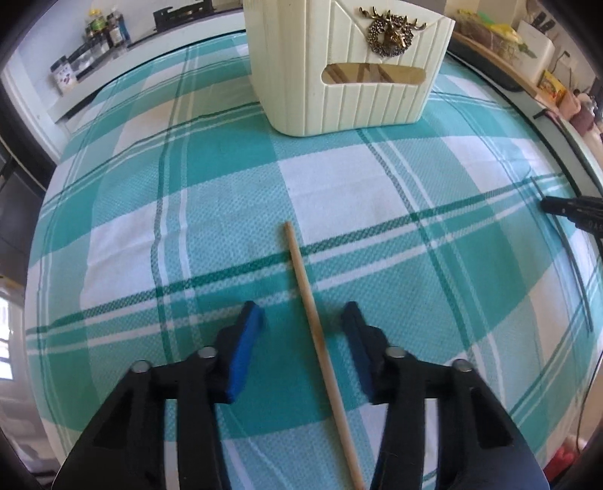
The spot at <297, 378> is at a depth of 4 inches.
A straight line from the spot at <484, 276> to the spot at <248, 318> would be 6 inches long.
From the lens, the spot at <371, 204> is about 6 inches away.
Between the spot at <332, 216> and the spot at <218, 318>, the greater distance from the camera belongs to the spot at <332, 216>.
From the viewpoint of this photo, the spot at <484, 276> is 5 inches away.
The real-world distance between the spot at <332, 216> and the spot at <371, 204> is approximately 1 inch.
